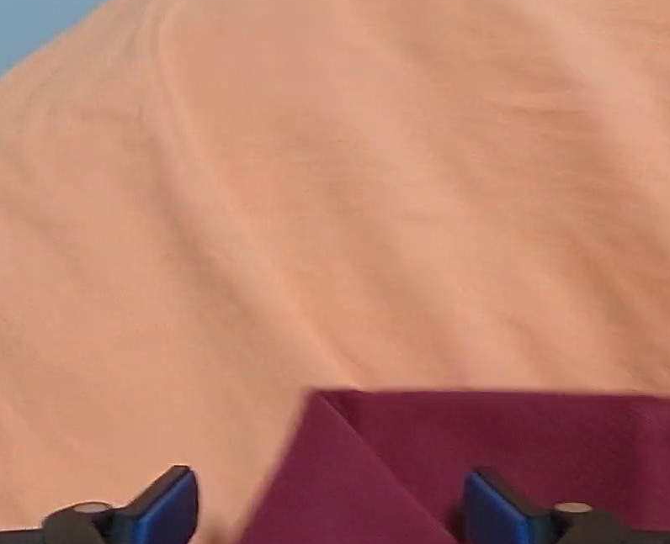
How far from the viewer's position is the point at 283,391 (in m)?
0.19

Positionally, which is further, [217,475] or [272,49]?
[272,49]

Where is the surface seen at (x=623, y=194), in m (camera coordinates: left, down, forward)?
(-0.098, -0.028, 0.198)

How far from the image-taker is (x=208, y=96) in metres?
0.27

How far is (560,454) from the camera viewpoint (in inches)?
5.60

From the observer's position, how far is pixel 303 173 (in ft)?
0.77

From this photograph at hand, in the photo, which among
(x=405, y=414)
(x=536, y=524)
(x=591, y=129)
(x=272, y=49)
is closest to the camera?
(x=536, y=524)

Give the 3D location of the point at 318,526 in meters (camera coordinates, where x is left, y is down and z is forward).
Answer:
(0.004, 0.060, 0.140)

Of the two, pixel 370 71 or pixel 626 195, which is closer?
pixel 626 195

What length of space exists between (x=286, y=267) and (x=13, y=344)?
111mm

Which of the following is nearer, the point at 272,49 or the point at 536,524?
the point at 536,524

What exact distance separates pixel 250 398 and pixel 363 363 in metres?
0.04

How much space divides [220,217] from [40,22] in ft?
4.25

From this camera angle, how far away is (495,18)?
25.2cm

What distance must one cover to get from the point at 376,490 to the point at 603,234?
11.5 cm

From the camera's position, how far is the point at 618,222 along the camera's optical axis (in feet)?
0.64

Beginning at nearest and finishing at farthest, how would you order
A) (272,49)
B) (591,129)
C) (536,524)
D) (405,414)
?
(536,524), (405,414), (591,129), (272,49)

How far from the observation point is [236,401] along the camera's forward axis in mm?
190

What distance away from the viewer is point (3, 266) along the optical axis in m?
0.24

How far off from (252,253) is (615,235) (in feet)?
0.41

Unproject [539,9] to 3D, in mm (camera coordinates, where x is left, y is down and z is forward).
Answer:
(-87, -116, 247)

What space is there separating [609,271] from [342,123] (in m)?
0.12

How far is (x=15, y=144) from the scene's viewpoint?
0.29 meters
